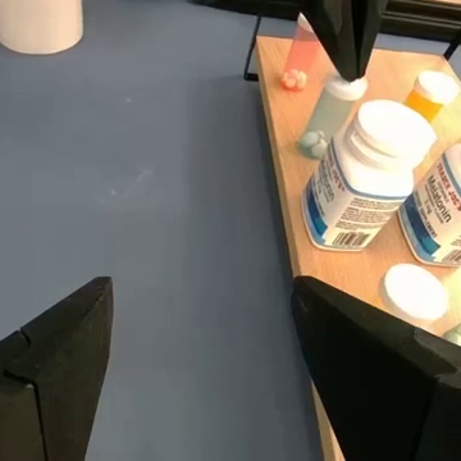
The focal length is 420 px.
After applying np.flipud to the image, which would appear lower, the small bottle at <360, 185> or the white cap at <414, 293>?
the small bottle
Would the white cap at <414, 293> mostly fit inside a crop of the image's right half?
yes
